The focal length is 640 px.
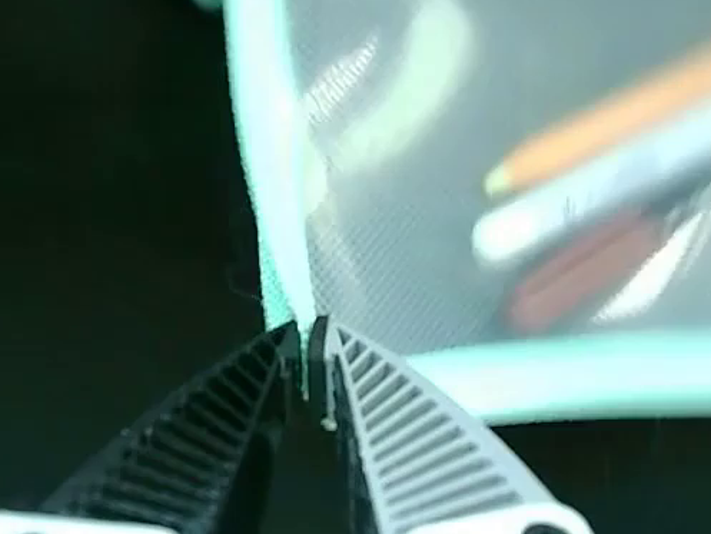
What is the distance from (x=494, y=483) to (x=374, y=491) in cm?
1.7

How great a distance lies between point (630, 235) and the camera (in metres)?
0.193

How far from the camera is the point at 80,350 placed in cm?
22.8

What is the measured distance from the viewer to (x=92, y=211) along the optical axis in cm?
22.7

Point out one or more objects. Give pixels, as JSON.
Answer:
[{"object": "pouch", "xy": [381, 264]}]

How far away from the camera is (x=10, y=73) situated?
227 mm

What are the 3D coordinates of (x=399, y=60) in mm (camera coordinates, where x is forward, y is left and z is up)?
(193, -13, 62)

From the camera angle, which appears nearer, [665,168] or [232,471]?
[232,471]

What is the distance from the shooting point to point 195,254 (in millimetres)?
225

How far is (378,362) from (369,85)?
0.100 meters

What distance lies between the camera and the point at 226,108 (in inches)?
8.80

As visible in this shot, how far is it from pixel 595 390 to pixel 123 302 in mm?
156

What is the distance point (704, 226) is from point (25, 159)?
22.5 cm

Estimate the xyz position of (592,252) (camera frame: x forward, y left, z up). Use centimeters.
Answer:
(19.1, -7.1, 0.4)

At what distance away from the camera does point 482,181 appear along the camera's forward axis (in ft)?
0.625

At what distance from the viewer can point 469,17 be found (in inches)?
7.80
